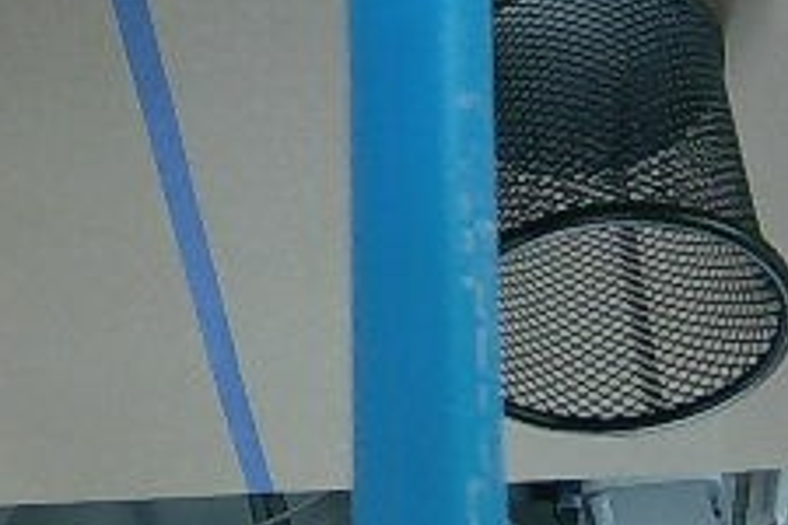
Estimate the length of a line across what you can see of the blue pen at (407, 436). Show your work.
Physical size ≈ 1.3 cm
Opposite edges: (355, 438), (499, 434)
Apparent size = √((499 - 355)² + (438 - 434)²) = 144 px
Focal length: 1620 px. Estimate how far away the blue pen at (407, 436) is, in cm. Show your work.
Depth = focal length · physical size / apparent size = 1620 · 1.3 / 144 = 14.6 cm
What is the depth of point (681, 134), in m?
0.412
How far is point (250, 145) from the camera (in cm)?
50.3
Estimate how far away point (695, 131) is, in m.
0.416
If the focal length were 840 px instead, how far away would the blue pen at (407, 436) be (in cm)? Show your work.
Depth = focal length · physical size / apparent size = 840 · 1.3 / 144 = 7.6 cm
